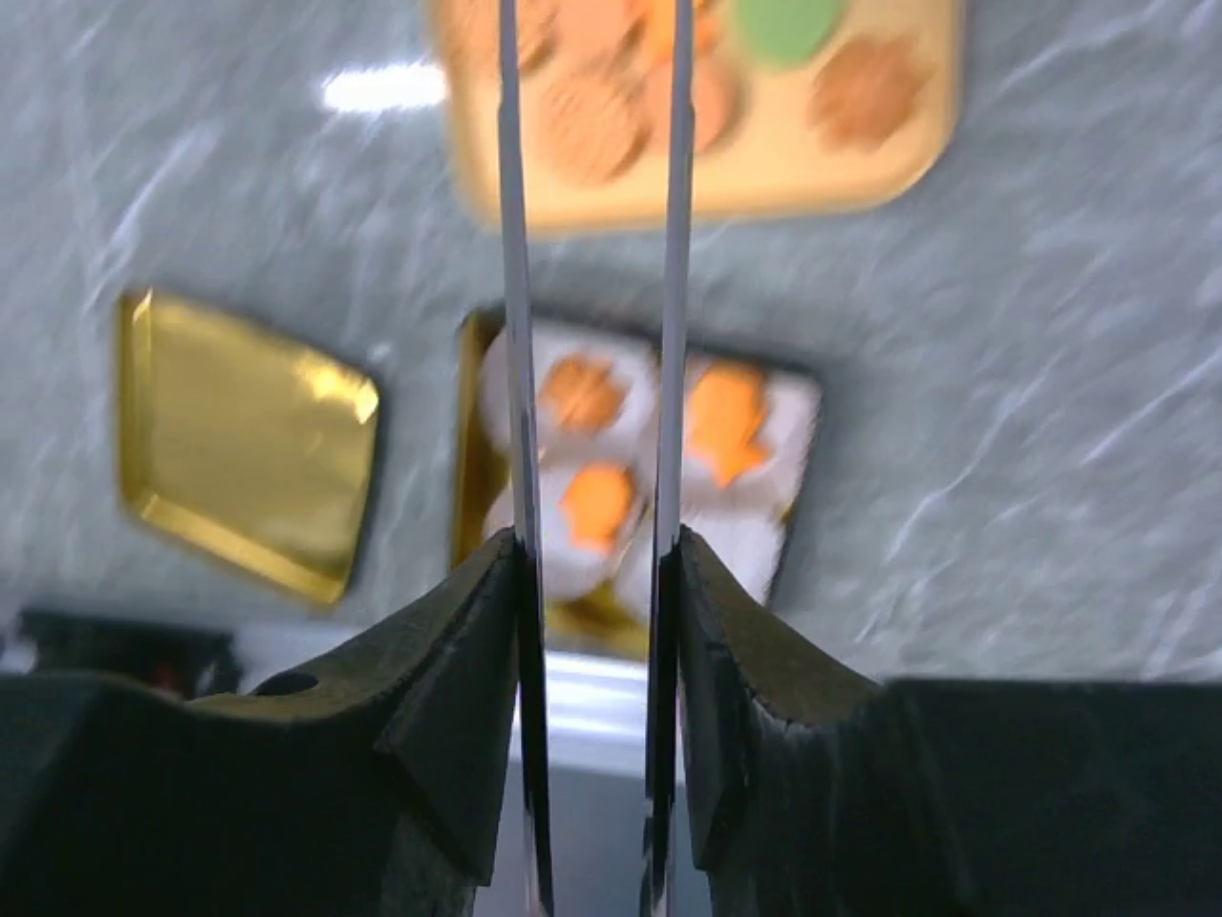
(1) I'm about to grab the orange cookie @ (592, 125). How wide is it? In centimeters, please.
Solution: 4.9 centimeters
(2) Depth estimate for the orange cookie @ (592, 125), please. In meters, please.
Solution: 0.335 meters
